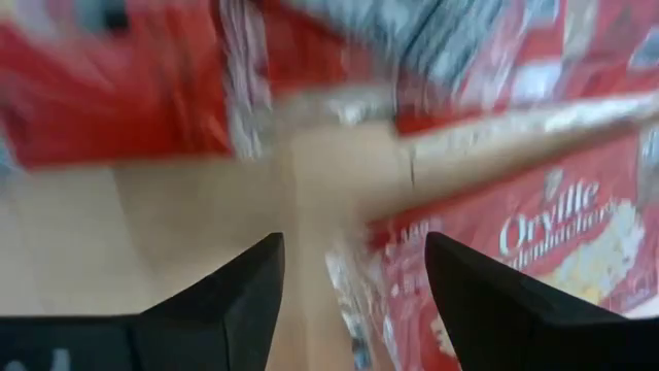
1. The red-backed bag seen at (113,63) should sit in the middle of the final image. Adding canvas is not allowed, only trimming: which side, left or right?
[a] right [b] left
[a]
2. If this photo were printed and then turned round through a half circle, which side would the popcorn bag seen at (561,221) be on, left or right?
[a] right [b] left
[b]
